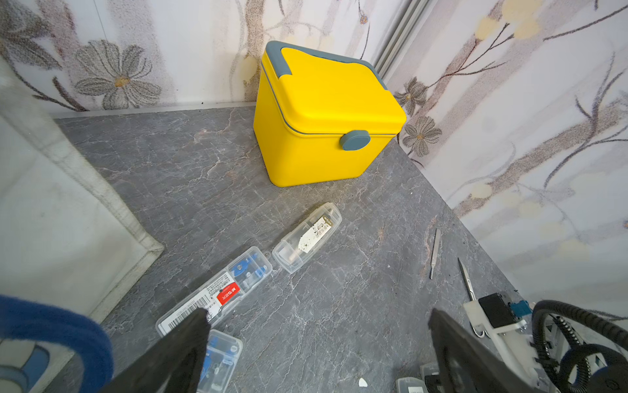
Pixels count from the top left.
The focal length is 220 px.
Q: distance camera the surface at (x=86, y=59)
A. 29.2 centimeters
B. 51.7 centimeters
C. 91.3 centimeters
D. 16.5 centimeters
A: A.
Q: distance camera the surface at (x=437, y=165)
A. 60.1 centimeters
B. 627.5 centimeters
C. 287.0 centimeters
D. 131.3 centimeters
A: A.
Q: distance camera the surface at (x=156, y=355)
A. 6.8 centimeters
B. 11.7 centimeters
A: A.
Q: distance camera the surface at (x=72, y=229)
A. 28.9 centimeters
B. 4.0 centimeters
C. 15.0 centimeters
D. 7.8 centimeters
A: C.
Q: distance camera the surface at (x=120, y=78)
A. 32.6 centimeters
B. 20.3 centimeters
A: A.
